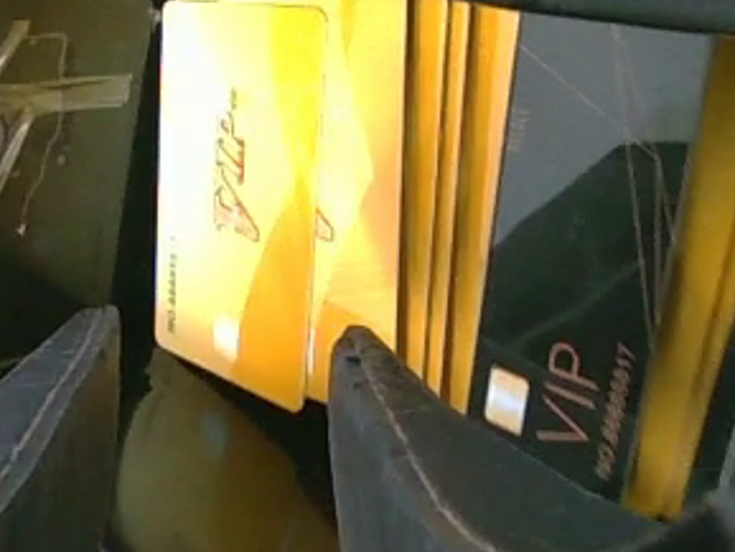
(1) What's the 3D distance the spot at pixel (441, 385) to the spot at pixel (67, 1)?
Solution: Roughly 113 millimeters.
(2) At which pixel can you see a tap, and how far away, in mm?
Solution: Can't see any tap.
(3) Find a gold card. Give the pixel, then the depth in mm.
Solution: (240, 217), 220 millimeters
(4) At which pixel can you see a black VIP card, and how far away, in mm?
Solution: (563, 306), 184 millimeters
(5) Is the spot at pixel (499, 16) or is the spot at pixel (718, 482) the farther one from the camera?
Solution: The spot at pixel (499, 16).
